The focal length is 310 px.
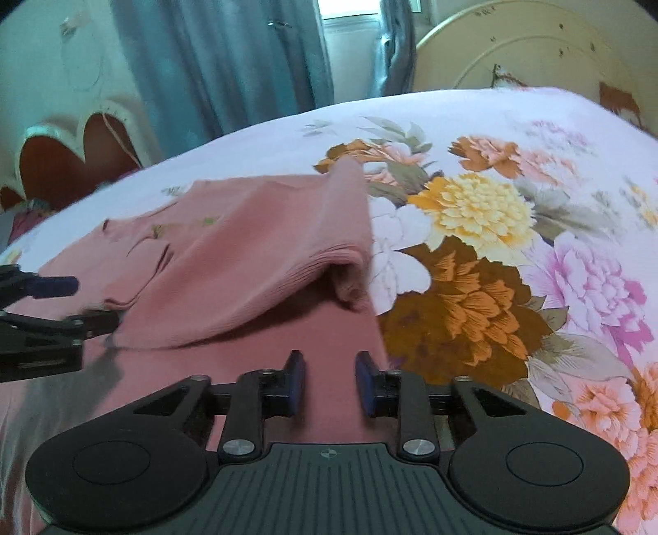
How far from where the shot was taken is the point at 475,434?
0.06 meters

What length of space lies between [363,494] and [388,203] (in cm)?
24.6

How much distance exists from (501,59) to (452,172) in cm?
129.3

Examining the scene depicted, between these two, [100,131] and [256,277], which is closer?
[256,277]

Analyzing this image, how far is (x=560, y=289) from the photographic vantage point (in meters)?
0.16

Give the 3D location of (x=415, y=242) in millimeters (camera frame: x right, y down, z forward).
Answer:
(64, -31, 222)

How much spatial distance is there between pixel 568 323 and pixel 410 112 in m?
0.39

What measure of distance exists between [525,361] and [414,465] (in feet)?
0.41

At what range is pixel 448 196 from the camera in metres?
0.25

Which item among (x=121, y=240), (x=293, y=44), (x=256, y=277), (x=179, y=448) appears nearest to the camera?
(x=179, y=448)

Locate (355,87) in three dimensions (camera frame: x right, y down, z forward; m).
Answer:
(0.111, -0.844, 1.116)

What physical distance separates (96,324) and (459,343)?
8.80 inches

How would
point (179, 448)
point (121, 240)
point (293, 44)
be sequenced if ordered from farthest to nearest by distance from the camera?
point (293, 44) → point (121, 240) → point (179, 448)

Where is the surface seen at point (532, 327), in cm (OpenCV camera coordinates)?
(12.0, 2.6, 15.2)

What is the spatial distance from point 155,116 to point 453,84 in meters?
1.33

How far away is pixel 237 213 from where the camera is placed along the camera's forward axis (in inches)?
9.26

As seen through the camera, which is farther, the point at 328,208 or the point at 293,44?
the point at 293,44

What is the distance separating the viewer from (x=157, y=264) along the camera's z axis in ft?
0.79

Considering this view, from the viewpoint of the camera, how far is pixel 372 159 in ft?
1.06

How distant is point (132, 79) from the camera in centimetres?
95.2

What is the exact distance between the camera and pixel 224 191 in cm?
32.3

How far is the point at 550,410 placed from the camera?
0.382 ft

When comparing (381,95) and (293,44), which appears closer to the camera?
(293,44)
